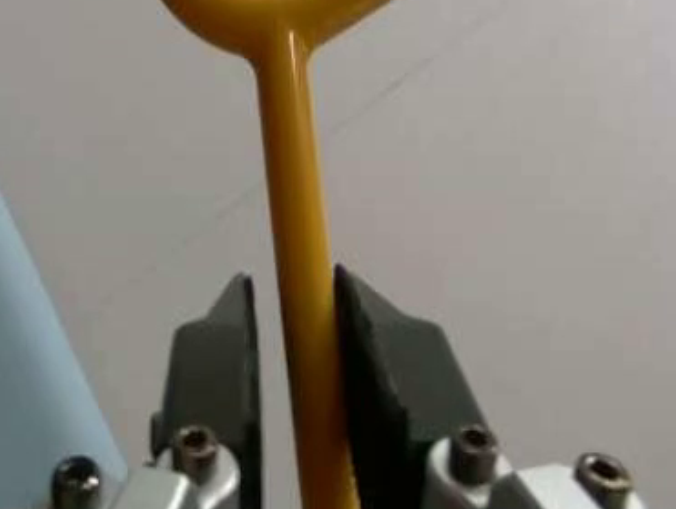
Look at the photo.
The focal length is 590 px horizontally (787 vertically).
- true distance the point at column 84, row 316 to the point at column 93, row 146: 162 millimetres.
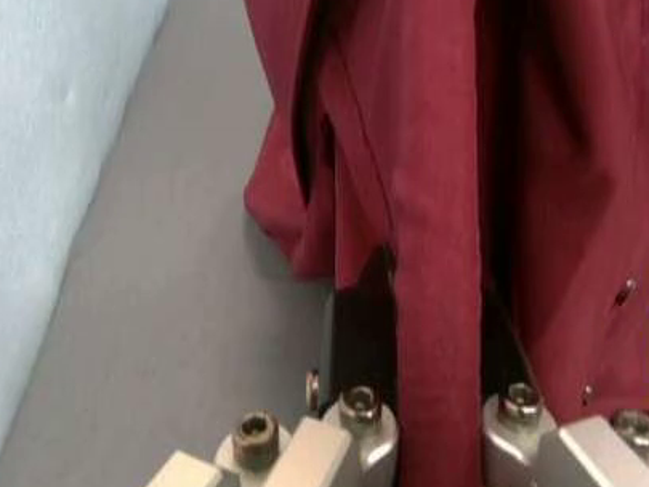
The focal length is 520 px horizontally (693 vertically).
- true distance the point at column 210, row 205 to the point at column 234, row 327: 114 millimetres.
